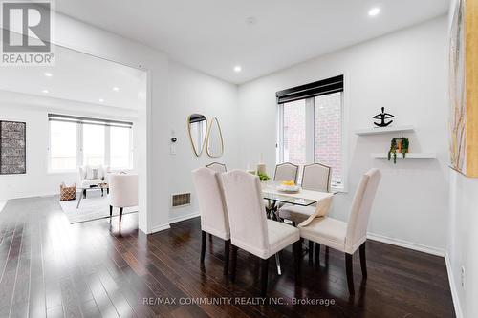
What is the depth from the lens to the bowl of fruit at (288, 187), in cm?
248.3
